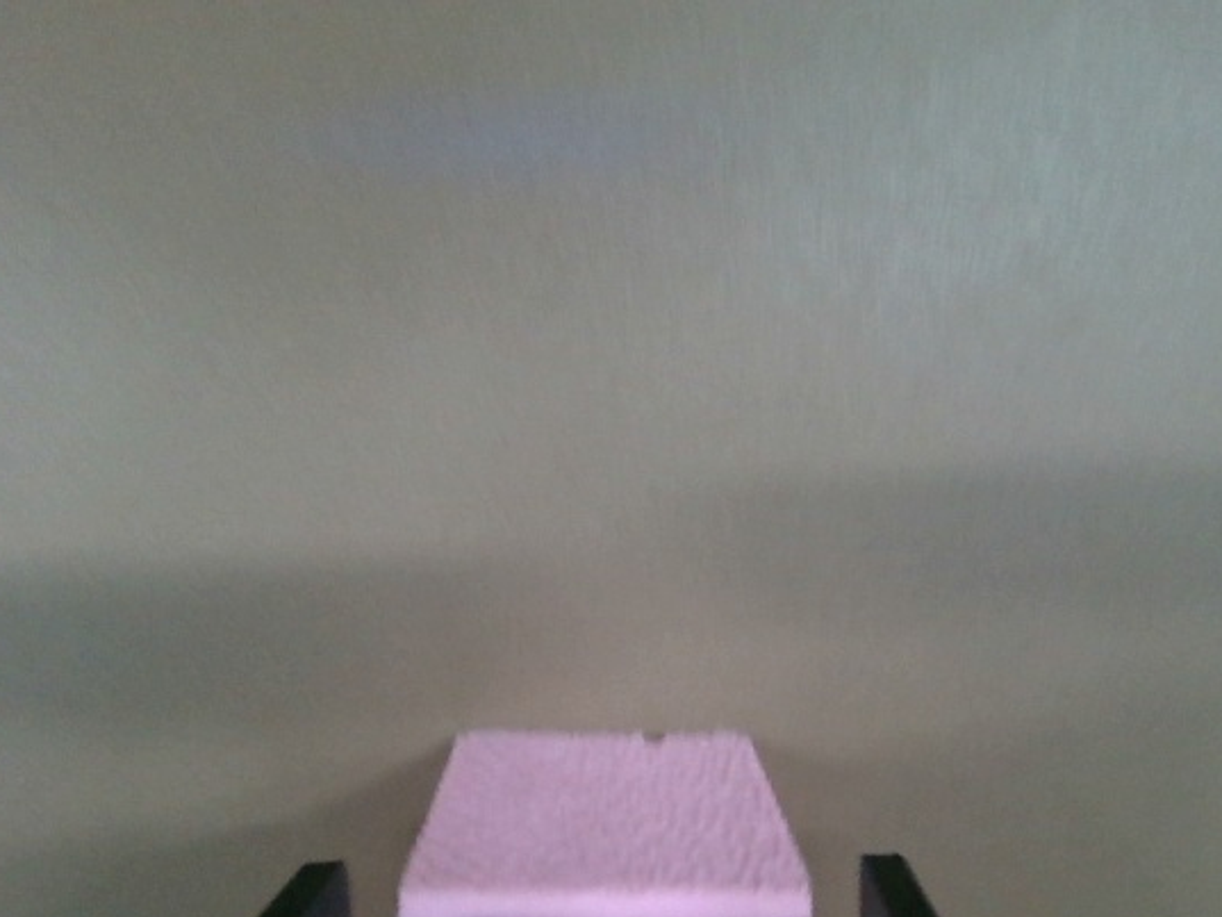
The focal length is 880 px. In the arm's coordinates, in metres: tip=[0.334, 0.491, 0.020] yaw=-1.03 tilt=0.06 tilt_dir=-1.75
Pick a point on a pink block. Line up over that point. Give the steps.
Pink block: at (604, 888)
Going straight down, the gripper lands at: (609, 870)
Offset right in the picture ≈ -0.001 m
Offset up in the picture ≈ 0.014 m (as if seen from straight overhead; perspective puts the point's pixel below the landing spot)
Picture right, in the arm's axes = (cos(yaw), sin(yaw)) = (cos(-1.03), sin(-1.03)) = (0.515, -0.857)
Picture up, in the arm's axes = (-sin(yaw), cos(yaw)) = (0.857, 0.515)
Move = offset right · picture right + offset up · picture up = -0.001 · (0.515, -0.857) + 0.014 · (0.857, 0.515) = (0.011, 0.008) m
Goal = tip + move = (0.334, 0.491) + (0.011, 0.008) = (0.345, 0.499) m
Distance to move = √(0.011² + 0.008²) = 0.014 m
Lined up before moving (within 0.02 m)? 0.014 < 0.02, so yes
